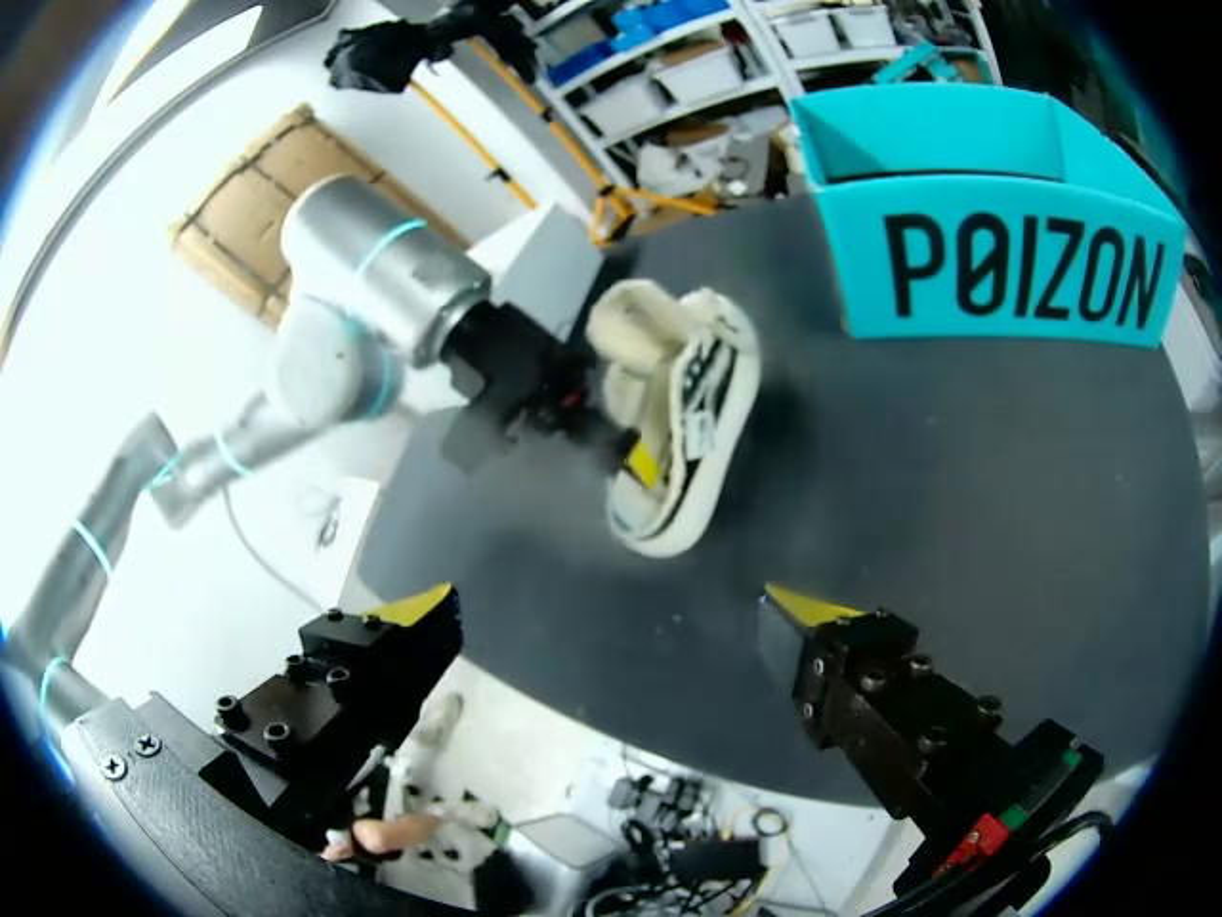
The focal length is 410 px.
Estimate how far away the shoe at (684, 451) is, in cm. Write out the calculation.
True span ≈ 18.2 cm
Edge pixels: (667, 292), (695, 541)
Span in the image = sqrt((695 - 667)^2 + (541 - 292)^2) = 251 px
Depth = focal length * true span / span in the image = 410 * 18.2 / 251 = 29.7 cm
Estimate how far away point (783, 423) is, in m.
0.320
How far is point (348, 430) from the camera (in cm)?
134.3
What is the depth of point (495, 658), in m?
0.369
